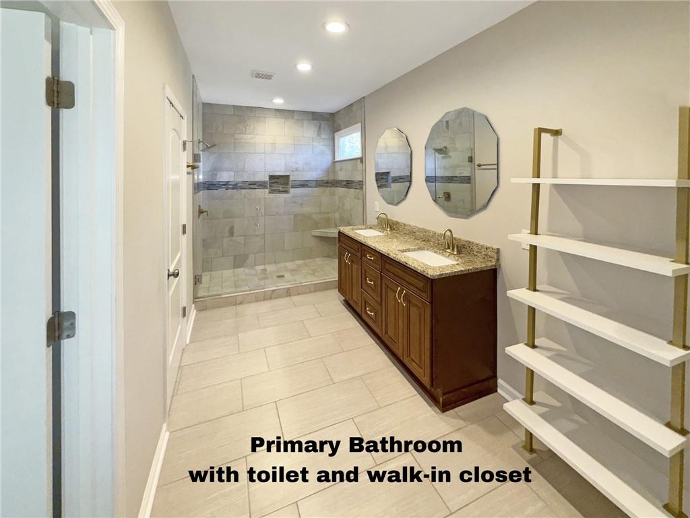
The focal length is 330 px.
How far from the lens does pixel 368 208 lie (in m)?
4.15

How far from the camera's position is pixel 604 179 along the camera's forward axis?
1.53m

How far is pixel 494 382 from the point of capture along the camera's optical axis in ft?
7.59

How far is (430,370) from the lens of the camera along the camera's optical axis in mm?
2105

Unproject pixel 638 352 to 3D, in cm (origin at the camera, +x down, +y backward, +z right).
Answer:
(36, -126, 112)

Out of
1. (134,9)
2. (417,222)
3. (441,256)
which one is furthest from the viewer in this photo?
(417,222)

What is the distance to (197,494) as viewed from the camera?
155 centimetres

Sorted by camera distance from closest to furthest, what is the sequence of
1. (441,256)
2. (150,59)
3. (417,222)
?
1. (150,59)
2. (441,256)
3. (417,222)

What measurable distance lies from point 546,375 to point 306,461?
1.29 meters

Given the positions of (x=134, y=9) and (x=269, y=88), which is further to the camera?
(x=269, y=88)

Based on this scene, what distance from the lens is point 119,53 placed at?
3.46 feet

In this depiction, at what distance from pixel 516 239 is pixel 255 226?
4048 millimetres

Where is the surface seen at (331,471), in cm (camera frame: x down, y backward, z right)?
(108, -168, -7)

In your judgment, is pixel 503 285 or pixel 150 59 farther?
pixel 503 285

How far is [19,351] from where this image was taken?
0.93 m

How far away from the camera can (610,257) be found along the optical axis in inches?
53.1

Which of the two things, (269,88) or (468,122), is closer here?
(468,122)

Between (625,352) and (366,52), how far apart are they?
2.62m

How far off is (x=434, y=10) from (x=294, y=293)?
3159mm

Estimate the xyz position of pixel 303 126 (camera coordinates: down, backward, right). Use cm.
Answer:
(-203, -505, -64)

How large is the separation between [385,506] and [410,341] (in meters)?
1.05

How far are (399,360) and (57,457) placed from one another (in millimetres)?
2033

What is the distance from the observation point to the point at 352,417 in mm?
2049
